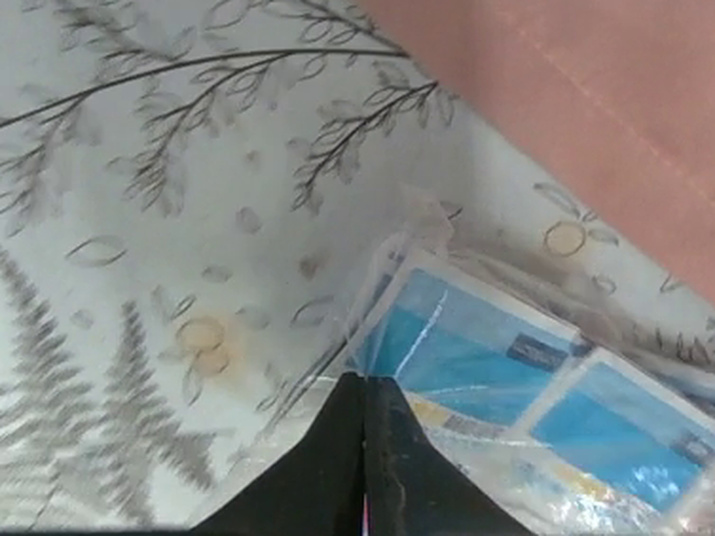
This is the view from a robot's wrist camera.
Estimate how far from the lens pixel column 708, row 436 is. Answer in a sentence.
Answer: Seen from the camera, pixel column 708, row 436 lies at a depth of 17.8 cm.
How far off is pixel column 245, row 303 from whoever took this picture? Answer in a sentence.
Answer: In camera coordinates, pixel column 245, row 303 has a depth of 17.0 cm.
Depth reading at pixel column 404, row 302? Answer in a sentence.
Answer: Looking through the camera, pixel column 404, row 302 is about 16.3 cm away.
What is the depth value of pixel column 186, row 457? Answer in a sentence.
Answer: The photo places pixel column 186, row 457 at a depth of 18.3 cm.
